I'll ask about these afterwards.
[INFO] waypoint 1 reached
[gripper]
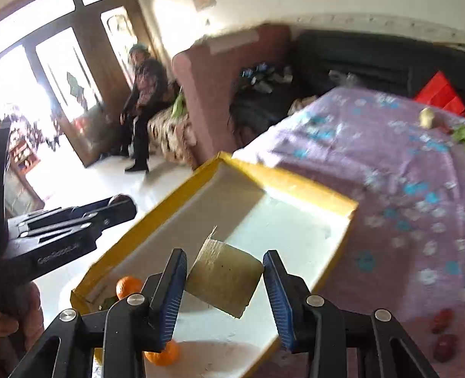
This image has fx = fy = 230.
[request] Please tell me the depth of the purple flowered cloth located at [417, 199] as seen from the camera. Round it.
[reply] about 26 cm
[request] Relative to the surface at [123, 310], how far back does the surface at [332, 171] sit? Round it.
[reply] about 28 cm
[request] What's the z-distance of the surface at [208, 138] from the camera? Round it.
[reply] about 144 cm
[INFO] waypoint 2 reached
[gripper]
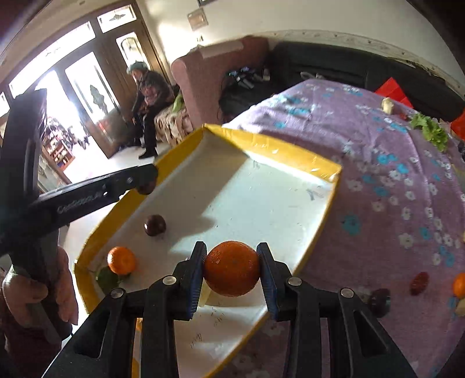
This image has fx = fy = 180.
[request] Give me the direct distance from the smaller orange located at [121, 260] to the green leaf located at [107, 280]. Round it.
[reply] about 5 cm
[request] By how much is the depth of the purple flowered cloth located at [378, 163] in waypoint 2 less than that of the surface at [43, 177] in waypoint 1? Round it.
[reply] 275 cm
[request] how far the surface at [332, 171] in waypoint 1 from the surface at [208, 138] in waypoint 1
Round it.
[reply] about 117 cm
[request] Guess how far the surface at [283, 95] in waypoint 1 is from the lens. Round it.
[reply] about 126 cm
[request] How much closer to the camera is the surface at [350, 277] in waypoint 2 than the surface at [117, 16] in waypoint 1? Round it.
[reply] 200 cm
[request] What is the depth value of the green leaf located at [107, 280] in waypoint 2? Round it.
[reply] about 17 cm
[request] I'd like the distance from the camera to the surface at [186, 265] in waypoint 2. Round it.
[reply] about 9 cm
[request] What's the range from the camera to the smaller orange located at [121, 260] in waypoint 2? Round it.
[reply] about 17 cm
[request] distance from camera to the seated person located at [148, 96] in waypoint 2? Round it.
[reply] about 169 cm
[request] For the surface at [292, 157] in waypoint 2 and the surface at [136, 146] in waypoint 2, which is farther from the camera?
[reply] the surface at [136, 146] in waypoint 2
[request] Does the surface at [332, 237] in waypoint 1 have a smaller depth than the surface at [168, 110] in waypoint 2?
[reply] yes
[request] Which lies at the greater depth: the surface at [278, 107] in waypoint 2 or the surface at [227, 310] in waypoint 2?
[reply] the surface at [278, 107] in waypoint 2
